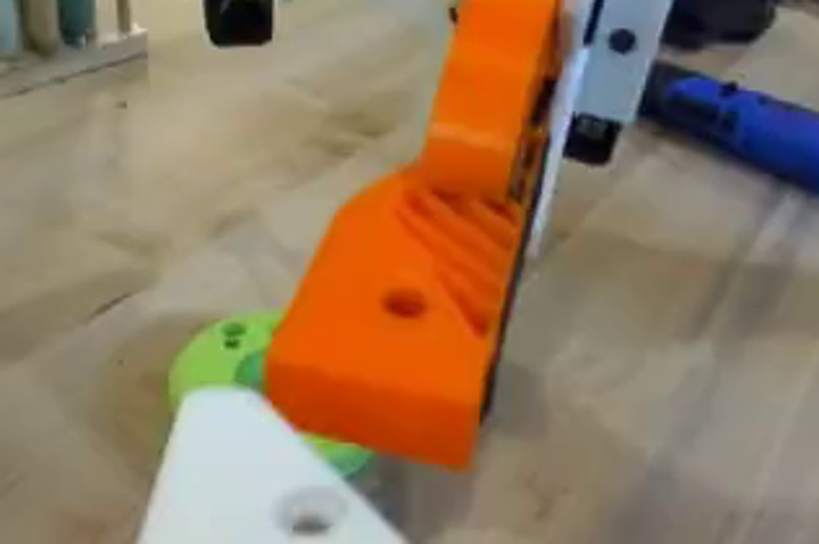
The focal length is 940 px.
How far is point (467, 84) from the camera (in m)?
0.184
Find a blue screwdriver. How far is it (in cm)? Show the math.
Location: (804, 146)
Edge pixels: (776, 176), (800, 107)
Size in the image = sqrt((800 - 776)**2 + (176 - 107)**2) = 73 px
Actual size ~ 4.6 cm
Depth = focal length * actual size / size in the image = 940 * 4.6 / 73 = 59.2 cm
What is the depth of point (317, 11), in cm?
73.5
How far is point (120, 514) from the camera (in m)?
0.336
